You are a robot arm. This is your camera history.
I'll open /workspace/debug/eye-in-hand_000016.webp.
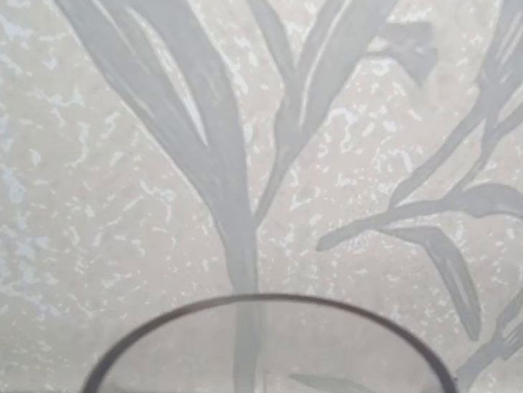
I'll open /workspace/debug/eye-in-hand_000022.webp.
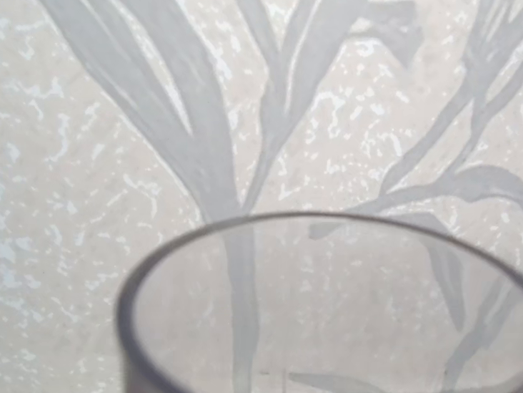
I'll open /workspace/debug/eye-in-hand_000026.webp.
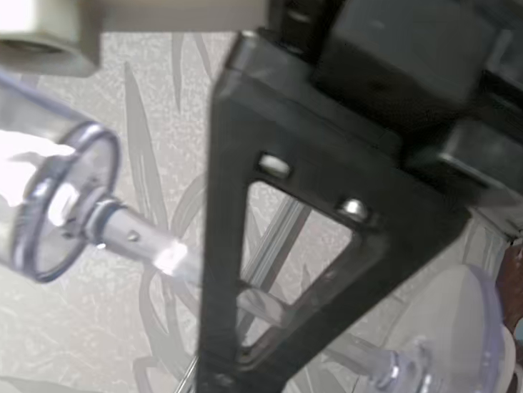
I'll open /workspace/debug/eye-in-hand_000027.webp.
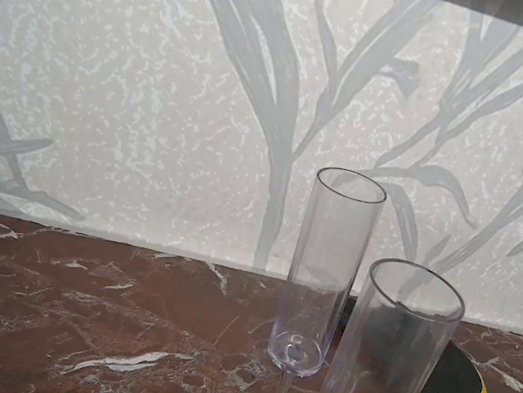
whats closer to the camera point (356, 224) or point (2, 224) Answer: I'd say point (356, 224).
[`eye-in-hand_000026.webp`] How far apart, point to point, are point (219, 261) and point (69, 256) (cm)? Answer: That's roughly 4.4 centimetres.
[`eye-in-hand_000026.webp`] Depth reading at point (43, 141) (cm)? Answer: Depth: 12.4 centimetres.
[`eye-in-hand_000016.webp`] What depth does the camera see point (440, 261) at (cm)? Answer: 39.1 centimetres or so.
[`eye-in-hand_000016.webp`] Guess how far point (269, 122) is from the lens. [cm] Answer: 34.9 centimetres or so.
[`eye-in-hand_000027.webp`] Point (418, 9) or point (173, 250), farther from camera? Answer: The farther one is point (173, 250).
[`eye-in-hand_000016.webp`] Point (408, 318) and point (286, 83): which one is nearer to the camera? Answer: It looks like point (286, 83) is nearer.
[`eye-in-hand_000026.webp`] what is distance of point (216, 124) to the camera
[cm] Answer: I'd estimate 10.6 centimetres.
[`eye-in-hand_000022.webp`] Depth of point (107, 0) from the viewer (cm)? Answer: It's about 31.6 centimetres away.
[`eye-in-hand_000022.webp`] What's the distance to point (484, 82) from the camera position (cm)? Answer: The depth is 34.8 centimetres.
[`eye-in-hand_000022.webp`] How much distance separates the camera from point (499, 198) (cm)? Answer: 37.5 centimetres, roughly.
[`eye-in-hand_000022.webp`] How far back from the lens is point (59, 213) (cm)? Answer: The camera is 35.3 centimetres from point (59, 213).
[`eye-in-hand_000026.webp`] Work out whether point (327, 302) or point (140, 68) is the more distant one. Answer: Point (140, 68) is further.
